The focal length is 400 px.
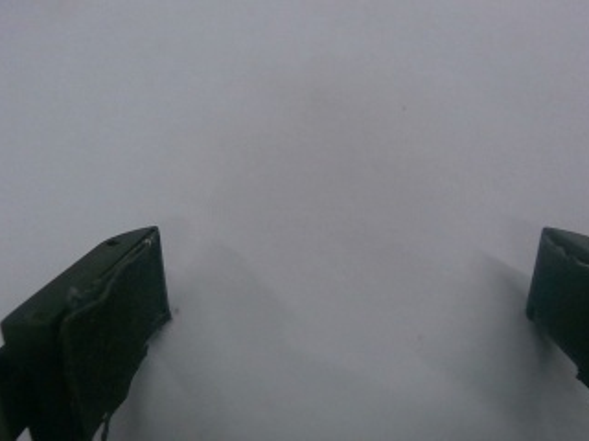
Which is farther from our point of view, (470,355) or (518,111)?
(518,111)

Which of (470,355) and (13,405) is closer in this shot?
(13,405)

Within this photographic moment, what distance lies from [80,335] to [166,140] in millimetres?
87

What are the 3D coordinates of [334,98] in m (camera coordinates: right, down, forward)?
(0.014, -0.043, 0.141)

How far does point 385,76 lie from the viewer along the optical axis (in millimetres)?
144

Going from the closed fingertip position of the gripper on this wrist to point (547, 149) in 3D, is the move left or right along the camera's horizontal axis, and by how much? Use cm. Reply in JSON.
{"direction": "right", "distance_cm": 7.1}

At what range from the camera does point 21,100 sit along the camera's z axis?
14.4cm

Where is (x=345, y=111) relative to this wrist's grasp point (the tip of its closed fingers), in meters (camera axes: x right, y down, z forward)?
(0.004, -0.045, 0.027)

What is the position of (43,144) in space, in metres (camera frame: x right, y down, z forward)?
(-0.083, -0.025, 0.136)

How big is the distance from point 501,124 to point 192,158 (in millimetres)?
105

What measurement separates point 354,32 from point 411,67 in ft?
0.09

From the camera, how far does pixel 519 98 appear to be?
0.14 m

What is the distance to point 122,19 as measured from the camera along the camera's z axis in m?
0.16

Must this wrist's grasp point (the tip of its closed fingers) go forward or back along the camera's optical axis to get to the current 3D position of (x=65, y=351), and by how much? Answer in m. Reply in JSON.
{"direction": "back", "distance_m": 0.054}

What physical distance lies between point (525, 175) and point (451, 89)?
41 mm

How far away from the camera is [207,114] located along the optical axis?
0.14 metres

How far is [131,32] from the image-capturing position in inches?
6.20

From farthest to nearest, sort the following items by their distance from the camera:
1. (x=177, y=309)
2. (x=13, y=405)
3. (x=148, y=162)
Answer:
(x=148, y=162), (x=177, y=309), (x=13, y=405)

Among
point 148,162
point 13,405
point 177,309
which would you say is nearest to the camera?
point 13,405

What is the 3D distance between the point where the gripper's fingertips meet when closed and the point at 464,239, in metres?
0.04

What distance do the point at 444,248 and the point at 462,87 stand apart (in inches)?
2.51

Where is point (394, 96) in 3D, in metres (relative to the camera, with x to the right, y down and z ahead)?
(0.036, -0.044, 0.140)

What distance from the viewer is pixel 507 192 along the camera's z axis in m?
0.12

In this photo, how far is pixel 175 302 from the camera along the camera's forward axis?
106 mm

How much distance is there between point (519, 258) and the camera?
0.379ft

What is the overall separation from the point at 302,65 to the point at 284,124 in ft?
0.09

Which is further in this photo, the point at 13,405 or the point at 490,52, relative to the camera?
the point at 490,52
